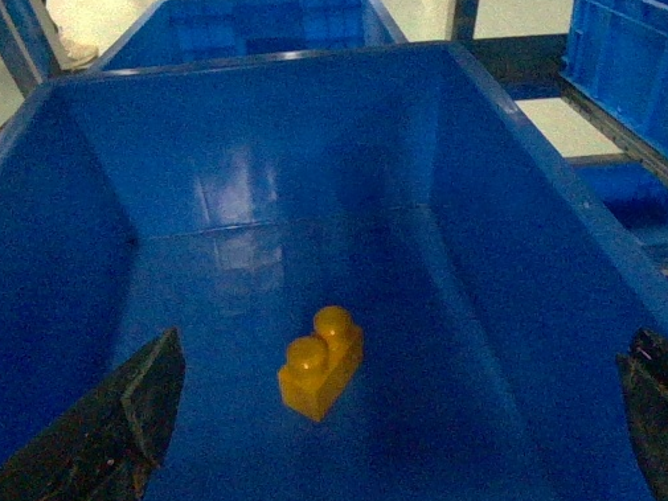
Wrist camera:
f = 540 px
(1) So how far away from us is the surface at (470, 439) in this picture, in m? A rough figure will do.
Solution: 0.36 m
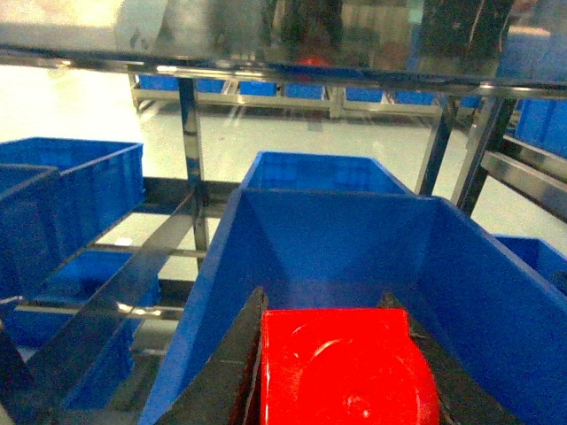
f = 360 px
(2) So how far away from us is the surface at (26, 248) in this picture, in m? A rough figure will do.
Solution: 0.53 m
